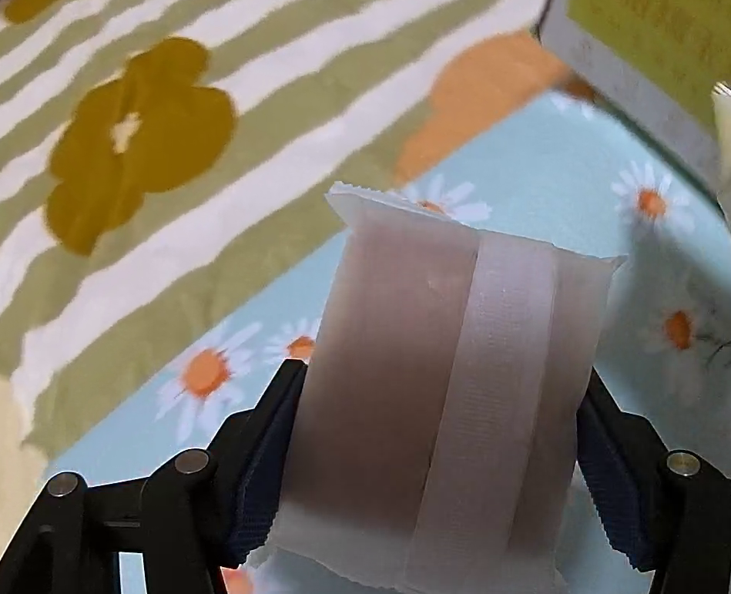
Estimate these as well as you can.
Operator: Measured from the camera, is the striped flower-print cover at (x=131, y=101) farther than the surface at (x=556, y=492)?
Robot: yes
Operator: Please tell me whether the light blue daisy cloth at (x=554, y=178) or the frosted brown snack packet at (x=439, y=394) is farther from the camera.
Robot: light blue daisy cloth
Operator: How far off is the light blue daisy cloth at (x=554, y=178) from the surface at (x=196, y=225) (cm)? Digits only.
Robot: 32.6
